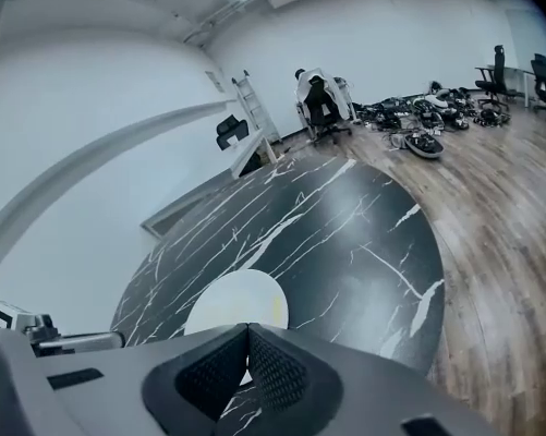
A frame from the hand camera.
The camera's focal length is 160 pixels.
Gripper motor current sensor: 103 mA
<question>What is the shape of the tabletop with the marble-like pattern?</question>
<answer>The tabletop has a rounded outline.</answer>
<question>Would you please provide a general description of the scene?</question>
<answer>The view shows a gripper positioned over a table with a dark, white-veined surface, on which a pale round object rests. Beyond the table is a room with white walls and wood-look flooring. Office chairs, a leaning ladder and a cluttered pile of dark items are visible in the background.</answer>
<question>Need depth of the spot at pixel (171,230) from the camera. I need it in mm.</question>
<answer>594 mm.</answer>
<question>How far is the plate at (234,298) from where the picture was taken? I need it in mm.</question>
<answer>203 mm.</answer>
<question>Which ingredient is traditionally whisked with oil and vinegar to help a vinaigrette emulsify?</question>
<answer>Mustard.</answer>
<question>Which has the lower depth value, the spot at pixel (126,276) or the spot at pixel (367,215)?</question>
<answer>The spot at pixel (367,215).</answer>
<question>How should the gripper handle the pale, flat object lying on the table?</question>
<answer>It should grasp the object gently by its rim and keep it level while lifting.</answer>
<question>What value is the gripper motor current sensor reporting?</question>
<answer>The gripper motor current sensor is reporting 103 mA.</answer>
